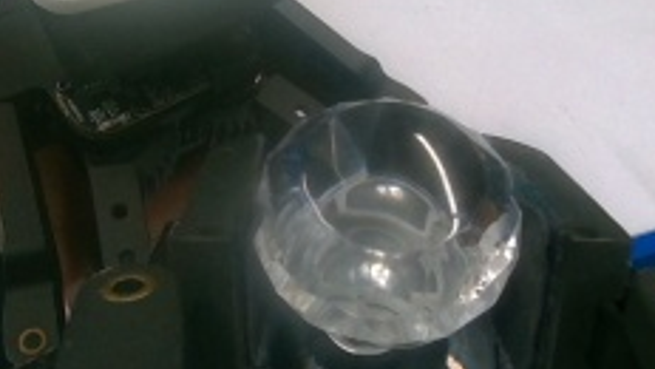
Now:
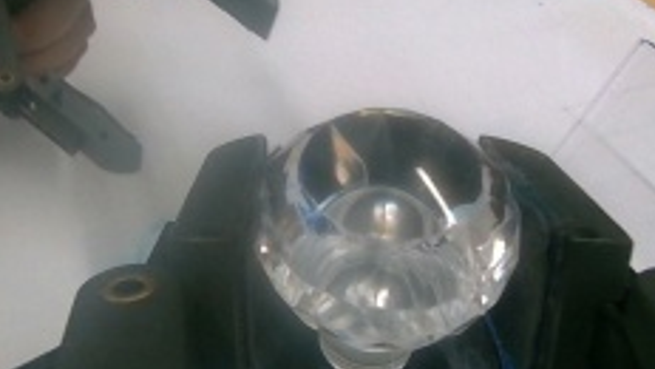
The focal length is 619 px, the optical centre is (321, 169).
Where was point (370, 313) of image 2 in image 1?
moved
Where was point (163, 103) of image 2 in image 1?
hidden
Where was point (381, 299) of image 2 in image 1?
moved
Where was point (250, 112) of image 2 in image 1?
hidden
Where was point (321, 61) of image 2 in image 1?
[441, 57]
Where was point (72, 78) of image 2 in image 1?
hidden
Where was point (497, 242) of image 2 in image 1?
moved
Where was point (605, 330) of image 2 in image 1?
on the gripper
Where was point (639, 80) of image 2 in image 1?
out of view
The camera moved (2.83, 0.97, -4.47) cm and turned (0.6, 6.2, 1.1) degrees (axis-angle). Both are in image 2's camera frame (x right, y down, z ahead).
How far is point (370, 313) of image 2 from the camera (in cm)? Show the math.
Match in image 1: it moved, so can't triangulate
Depth by eye ≈ 7.4 cm
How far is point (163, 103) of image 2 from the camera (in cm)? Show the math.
Match in image 1: hidden, so can't triangulate
Depth by eye ≈ 36.0 cm
